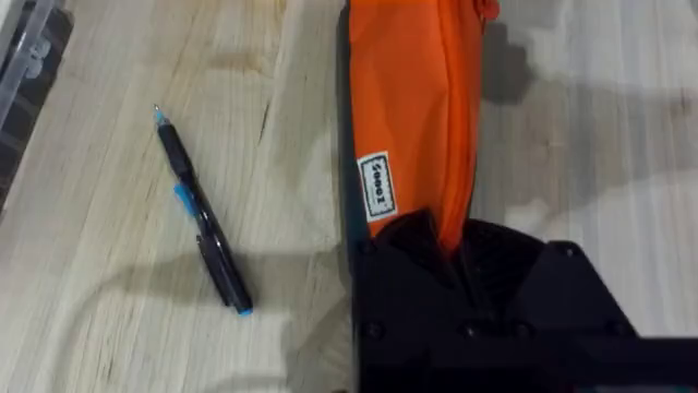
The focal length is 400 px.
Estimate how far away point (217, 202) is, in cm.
25.2
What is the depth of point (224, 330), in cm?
23.3
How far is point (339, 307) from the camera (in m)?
0.246
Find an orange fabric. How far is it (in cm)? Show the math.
Pixel: (416, 37)
Opposite edges: (353, 125), (477, 125)
Span in the image = 477 - 353 = 124 px
Real span ~ 6.7 cm
Depth = focal length * real span / span in the image = 400 * 6.7 / 124 = 21.6 cm
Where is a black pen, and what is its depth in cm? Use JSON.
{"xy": [214, 247], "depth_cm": 23.7}
